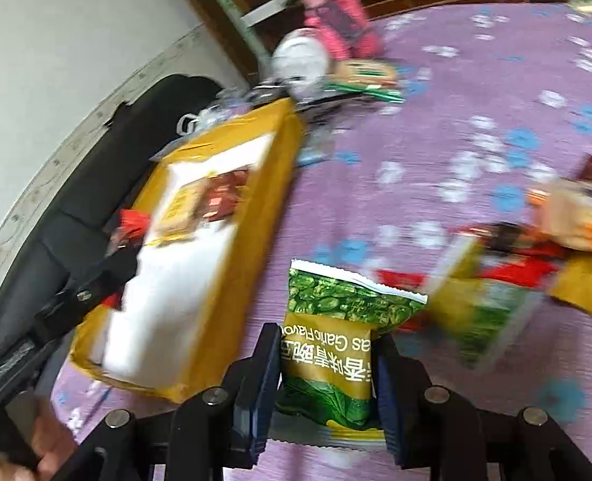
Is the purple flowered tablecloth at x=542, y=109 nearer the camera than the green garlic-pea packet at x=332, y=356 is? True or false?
False.
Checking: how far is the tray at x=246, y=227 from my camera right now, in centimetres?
25.2 cm.
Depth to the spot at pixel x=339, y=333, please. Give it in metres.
0.104 m.
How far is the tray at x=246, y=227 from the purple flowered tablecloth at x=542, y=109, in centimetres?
27.2 cm.
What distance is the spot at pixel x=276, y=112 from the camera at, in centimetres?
36.4 cm.
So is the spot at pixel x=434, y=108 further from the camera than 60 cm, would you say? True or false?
False.
